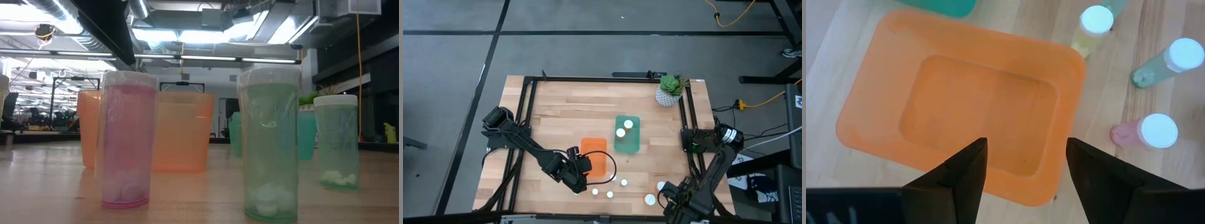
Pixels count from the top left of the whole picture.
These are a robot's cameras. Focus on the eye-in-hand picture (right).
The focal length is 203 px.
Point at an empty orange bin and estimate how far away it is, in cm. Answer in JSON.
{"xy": [962, 106], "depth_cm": 23.1}
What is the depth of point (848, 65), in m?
0.250
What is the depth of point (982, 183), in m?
0.095
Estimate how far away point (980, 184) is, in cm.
9.0
